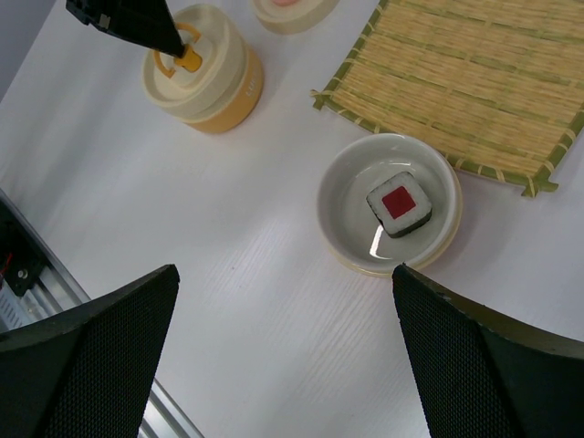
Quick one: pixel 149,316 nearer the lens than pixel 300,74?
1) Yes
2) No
1
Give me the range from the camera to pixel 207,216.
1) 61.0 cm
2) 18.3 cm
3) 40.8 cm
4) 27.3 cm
3
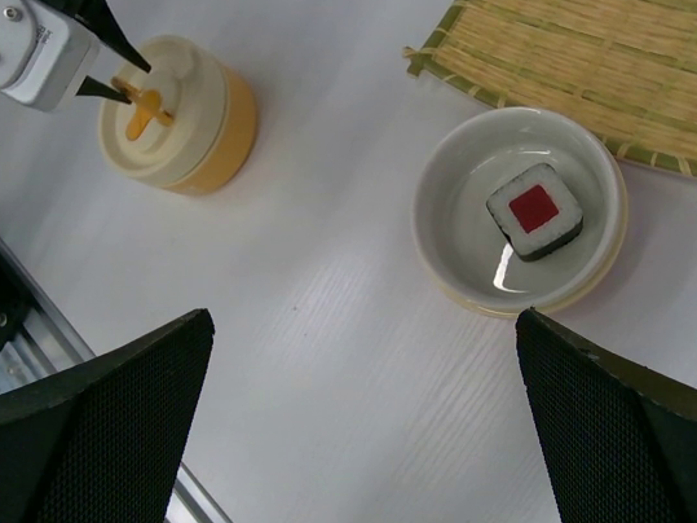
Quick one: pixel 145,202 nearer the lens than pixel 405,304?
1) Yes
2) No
2
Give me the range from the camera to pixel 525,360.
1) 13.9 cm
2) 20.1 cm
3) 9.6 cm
1
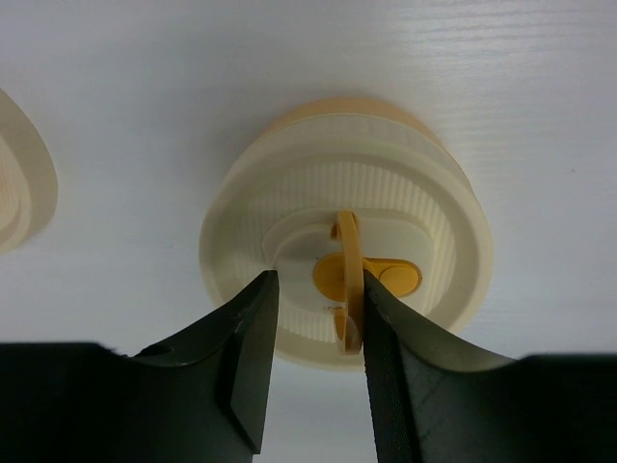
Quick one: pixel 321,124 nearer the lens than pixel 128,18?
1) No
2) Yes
2
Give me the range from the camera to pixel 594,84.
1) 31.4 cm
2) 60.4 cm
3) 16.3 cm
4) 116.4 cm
3
